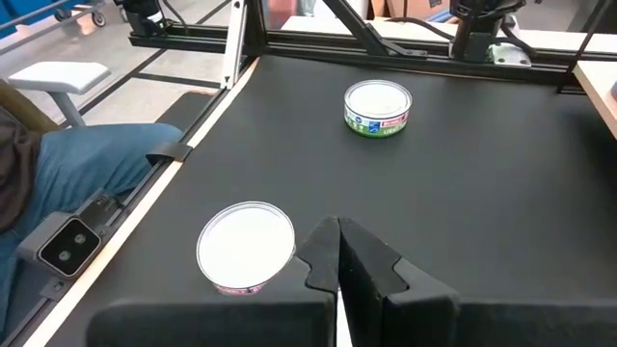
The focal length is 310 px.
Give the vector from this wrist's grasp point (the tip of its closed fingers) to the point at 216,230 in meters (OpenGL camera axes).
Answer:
(-0.096, -0.032, -0.174)

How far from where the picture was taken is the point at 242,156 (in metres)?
0.394

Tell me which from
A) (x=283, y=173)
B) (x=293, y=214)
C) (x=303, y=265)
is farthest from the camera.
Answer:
(x=283, y=173)

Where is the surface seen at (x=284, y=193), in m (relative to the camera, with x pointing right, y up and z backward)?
(-0.028, -0.020, -0.350)

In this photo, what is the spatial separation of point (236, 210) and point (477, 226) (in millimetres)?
236

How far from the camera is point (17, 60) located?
8.045 feet

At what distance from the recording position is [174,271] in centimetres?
29.4

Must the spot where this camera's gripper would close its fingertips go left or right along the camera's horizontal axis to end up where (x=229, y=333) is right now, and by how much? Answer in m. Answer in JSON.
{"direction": "left", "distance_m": 0.019}

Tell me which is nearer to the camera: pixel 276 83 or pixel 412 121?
pixel 412 121

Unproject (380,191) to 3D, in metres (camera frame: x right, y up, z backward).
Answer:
(0.077, -0.017, -0.343)

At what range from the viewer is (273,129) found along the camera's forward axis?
42.5cm

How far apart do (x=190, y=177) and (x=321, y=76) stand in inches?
10.53

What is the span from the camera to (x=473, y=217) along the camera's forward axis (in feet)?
1.029

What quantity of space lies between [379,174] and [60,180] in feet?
2.193

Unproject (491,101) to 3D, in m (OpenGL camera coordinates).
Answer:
(0.257, 0.105, -0.440)

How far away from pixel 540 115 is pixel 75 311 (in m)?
0.573

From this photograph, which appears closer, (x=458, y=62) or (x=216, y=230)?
(x=216, y=230)

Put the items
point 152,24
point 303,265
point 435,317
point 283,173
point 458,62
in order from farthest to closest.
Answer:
point 152,24
point 458,62
point 283,173
point 303,265
point 435,317

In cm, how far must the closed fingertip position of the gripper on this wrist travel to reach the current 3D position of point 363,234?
2.2

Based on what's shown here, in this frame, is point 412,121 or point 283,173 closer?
point 283,173

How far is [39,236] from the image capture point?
266 millimetres

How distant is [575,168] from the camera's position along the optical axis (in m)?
0.348

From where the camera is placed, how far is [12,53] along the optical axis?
98.51 inches

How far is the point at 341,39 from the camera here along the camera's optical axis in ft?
1.815

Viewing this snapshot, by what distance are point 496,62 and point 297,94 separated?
0.306 meters

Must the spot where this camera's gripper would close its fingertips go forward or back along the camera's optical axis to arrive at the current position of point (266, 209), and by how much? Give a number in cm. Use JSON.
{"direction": "forward", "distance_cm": 18.4}
